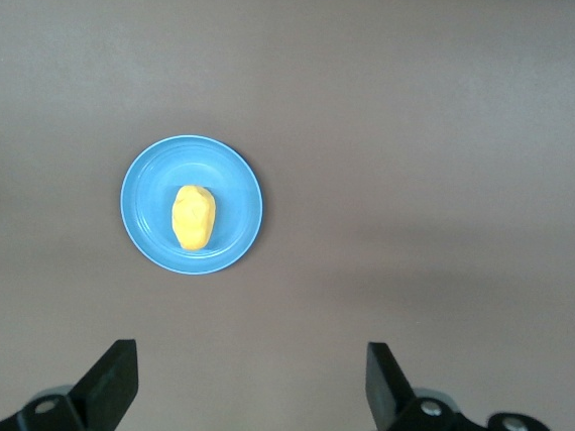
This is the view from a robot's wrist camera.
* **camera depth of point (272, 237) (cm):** 57.5
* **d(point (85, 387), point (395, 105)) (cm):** 51.4
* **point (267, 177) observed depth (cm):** 55.8
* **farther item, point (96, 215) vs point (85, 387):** point (96, 215)
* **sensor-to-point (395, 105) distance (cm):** 53.9
